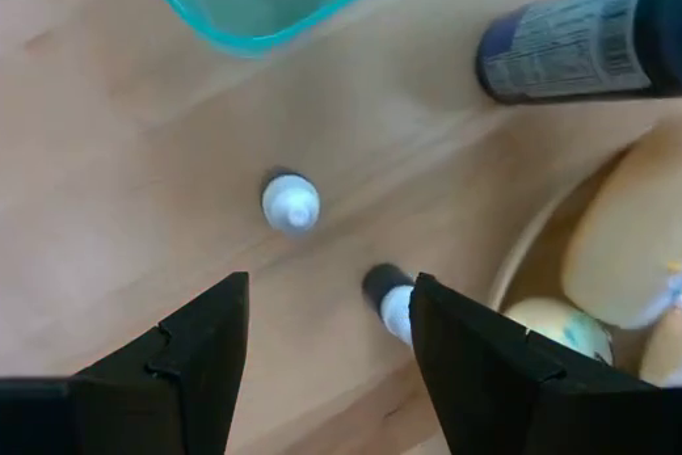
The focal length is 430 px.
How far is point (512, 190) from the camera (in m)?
0.173
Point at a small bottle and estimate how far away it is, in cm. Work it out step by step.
Pixel: (290, 199)
Edges: (278, 230), (302, 178)
Span in pixels = √((302 − 278)² + (230 − 178)²) = 57 px
Real span ≈ 1.7 cm
Distance = focal length × real span ÷ span in pixels = 430 × 1.7 ÷ 57 = 12.8 cm
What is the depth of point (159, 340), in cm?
6.8
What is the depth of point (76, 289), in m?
0.158
